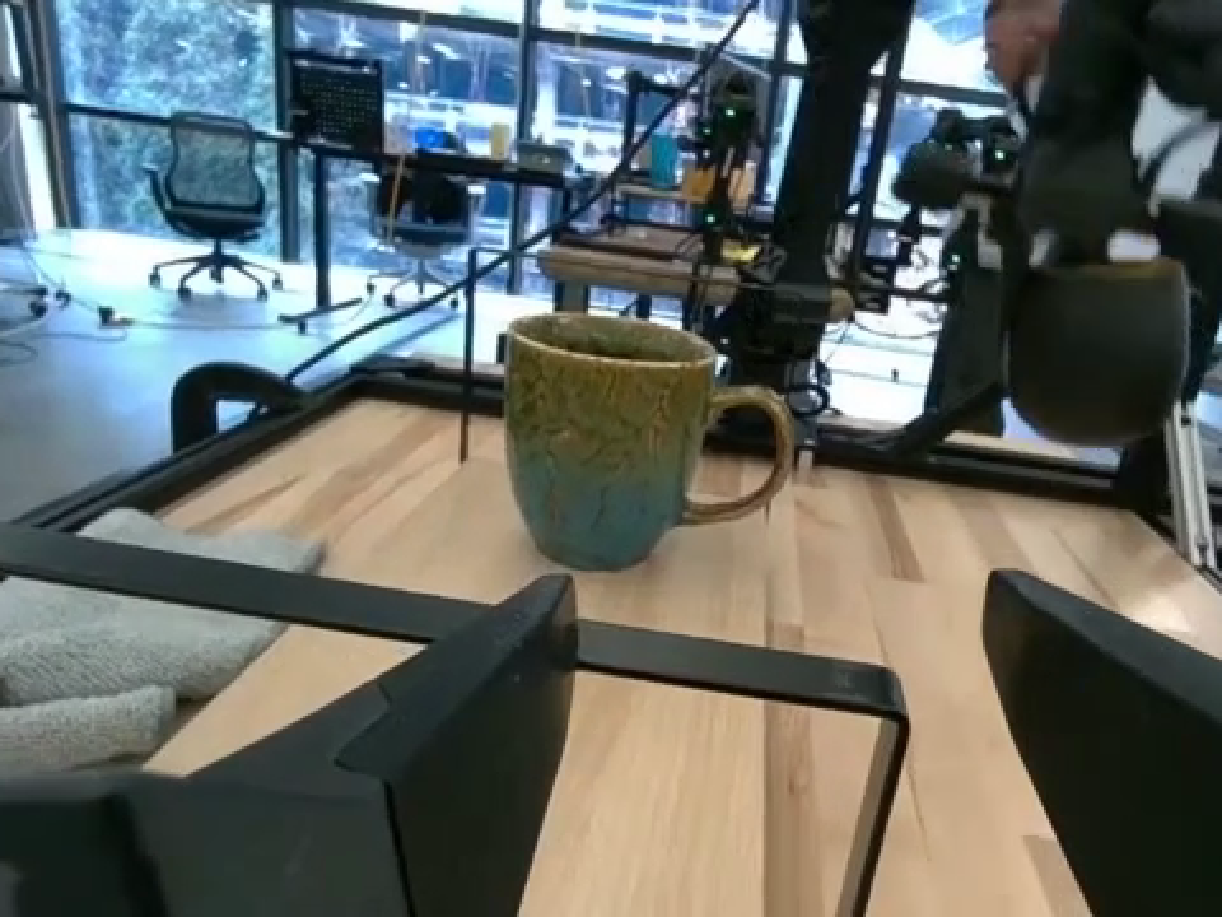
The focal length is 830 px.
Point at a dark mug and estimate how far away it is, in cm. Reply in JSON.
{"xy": [1101, 332], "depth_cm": 47.8}
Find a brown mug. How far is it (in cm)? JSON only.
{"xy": [617, 439], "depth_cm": 38.7}
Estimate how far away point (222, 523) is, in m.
0.506
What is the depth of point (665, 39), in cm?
392.4
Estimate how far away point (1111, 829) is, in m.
0.079
